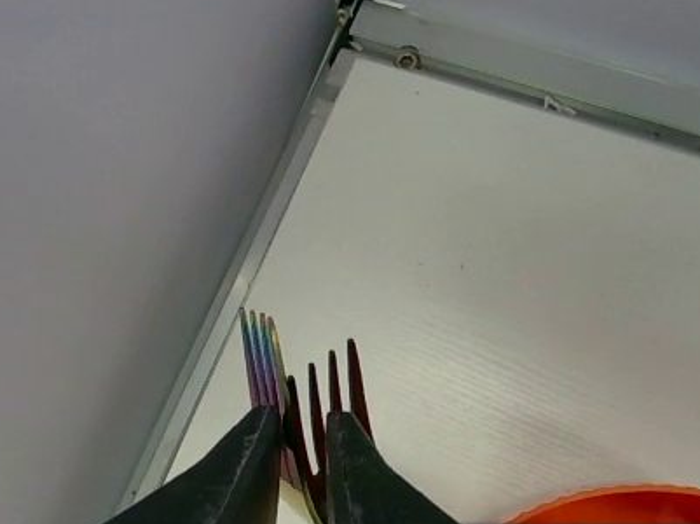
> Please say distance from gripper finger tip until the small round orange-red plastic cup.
~11.1 cm
